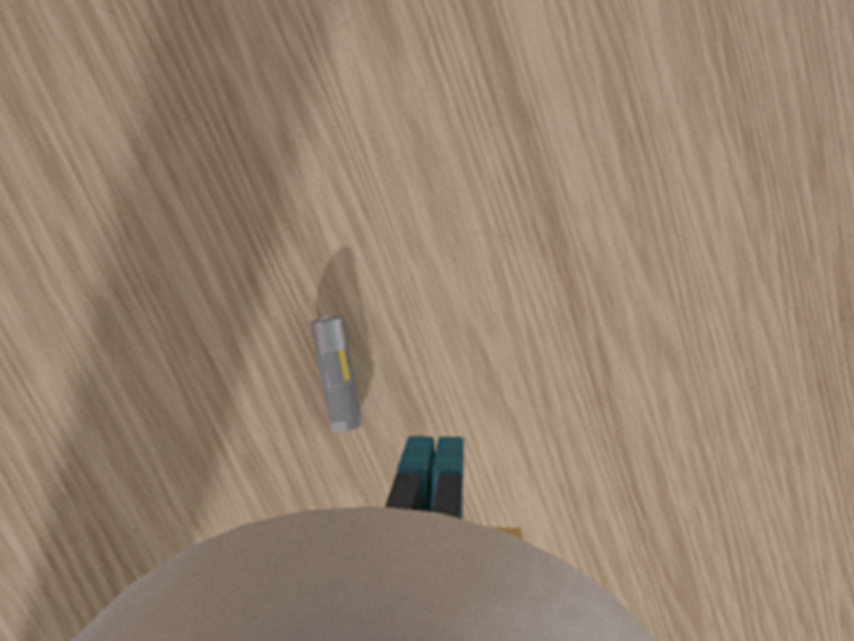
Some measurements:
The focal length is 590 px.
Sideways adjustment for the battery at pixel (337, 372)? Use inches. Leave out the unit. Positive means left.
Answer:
1.9
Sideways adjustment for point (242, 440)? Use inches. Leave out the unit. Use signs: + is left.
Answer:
3.6
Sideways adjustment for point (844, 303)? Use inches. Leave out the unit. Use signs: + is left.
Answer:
-9.6
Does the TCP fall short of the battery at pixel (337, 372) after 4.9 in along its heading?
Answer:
no
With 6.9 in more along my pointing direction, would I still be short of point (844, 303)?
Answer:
yes
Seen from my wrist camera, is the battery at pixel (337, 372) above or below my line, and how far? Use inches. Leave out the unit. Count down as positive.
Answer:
-0.3
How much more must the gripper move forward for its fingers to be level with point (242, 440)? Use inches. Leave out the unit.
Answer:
3.7
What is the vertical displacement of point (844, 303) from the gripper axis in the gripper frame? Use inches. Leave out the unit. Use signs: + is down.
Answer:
-1.0
